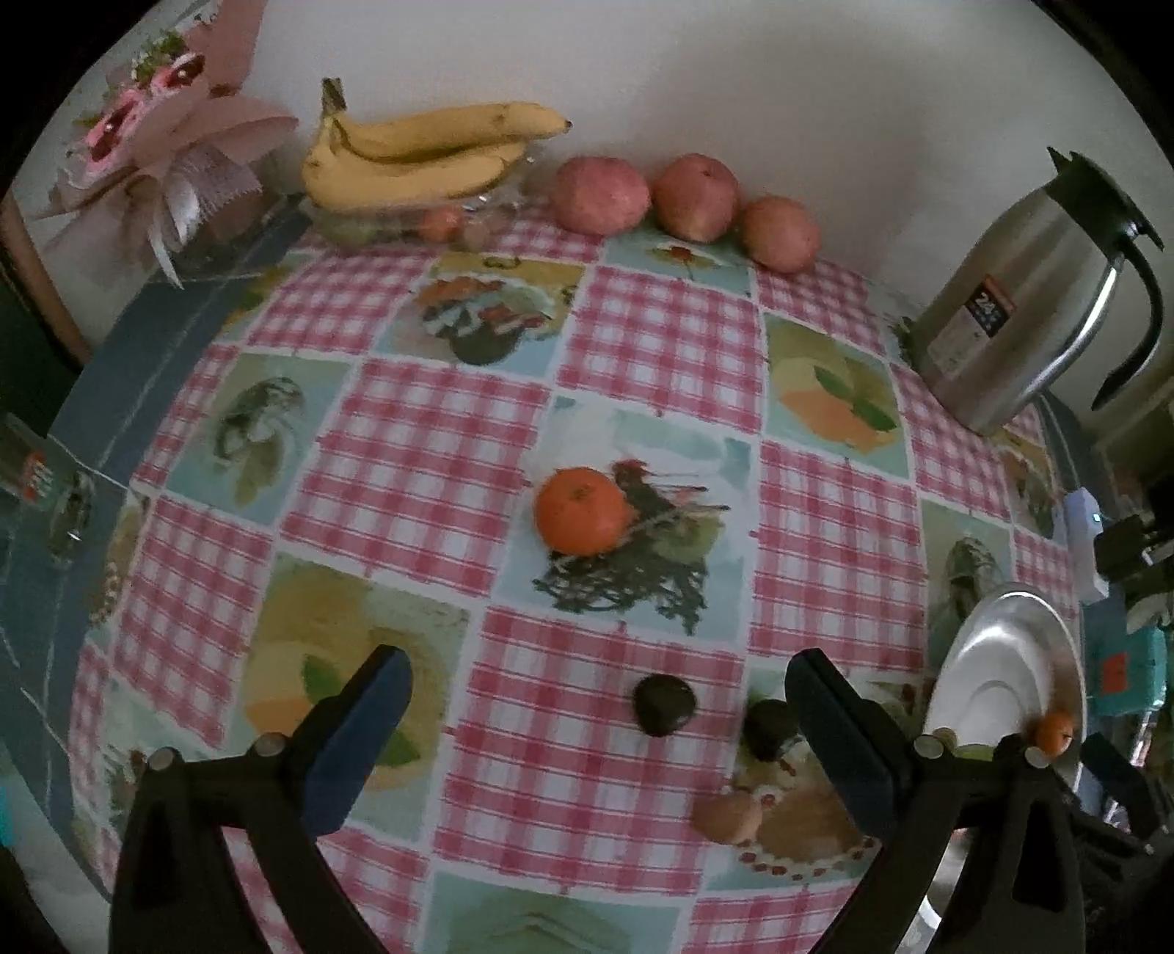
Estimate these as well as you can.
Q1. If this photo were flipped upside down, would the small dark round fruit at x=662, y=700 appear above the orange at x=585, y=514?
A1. yes

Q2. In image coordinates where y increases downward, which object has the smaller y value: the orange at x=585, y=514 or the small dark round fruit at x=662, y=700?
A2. the orange

